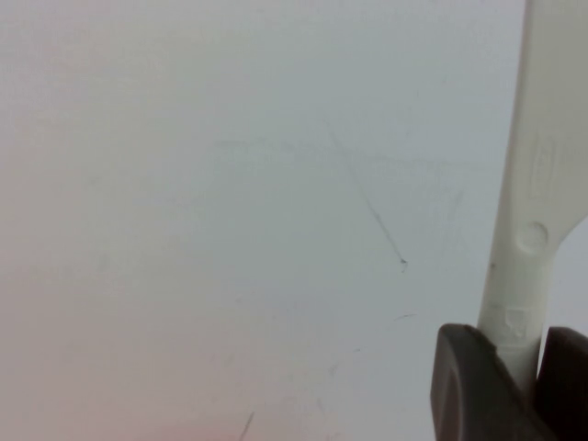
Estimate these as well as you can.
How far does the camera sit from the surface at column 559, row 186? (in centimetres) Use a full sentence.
The distance between the camera and the surface at column 559, row 186 comes out to 11.4 cm.
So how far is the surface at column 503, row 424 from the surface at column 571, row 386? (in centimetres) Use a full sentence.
The estimated distance from the surface at column 571, row 386 to the surface at column 503, row 424 is 3.0 cm.
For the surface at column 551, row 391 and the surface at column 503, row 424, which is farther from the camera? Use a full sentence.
For the surface at column 551, row 391 versus the surface at column 503, row 424, the deeper object is the surface at column 551, row 391.
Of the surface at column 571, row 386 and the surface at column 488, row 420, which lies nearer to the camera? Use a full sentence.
Of the surface at column 571, row 386 and the surface at column 488, row 420, nearest the camera position is the surface at column 488, row 420.
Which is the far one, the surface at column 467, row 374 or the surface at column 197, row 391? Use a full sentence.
In this photo, of the surface at column 467, row 374 and the surface at column 197, row 391, the more distant one is the surface at column 197, row 391.
